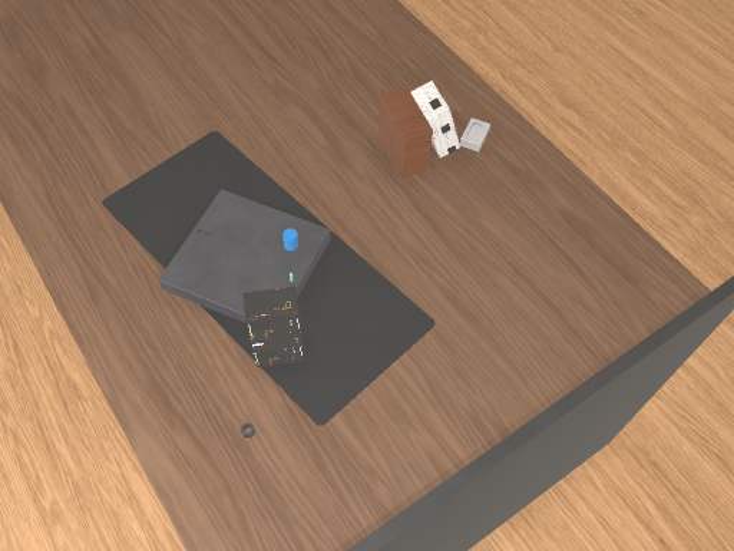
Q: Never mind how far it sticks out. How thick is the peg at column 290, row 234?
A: 2.4 cm.
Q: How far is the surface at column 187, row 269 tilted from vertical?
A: 90 deg.
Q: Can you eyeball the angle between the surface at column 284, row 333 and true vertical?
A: 0 deg.
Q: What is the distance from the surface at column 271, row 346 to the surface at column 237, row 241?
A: 23.1 cm.
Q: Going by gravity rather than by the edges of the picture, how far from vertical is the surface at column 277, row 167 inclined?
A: 90 deg.
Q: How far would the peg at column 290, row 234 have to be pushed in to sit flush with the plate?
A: 3.2 cm.
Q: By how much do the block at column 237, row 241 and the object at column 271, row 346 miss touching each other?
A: 1.0 cm.
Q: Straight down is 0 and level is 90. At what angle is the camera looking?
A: 32 deg.
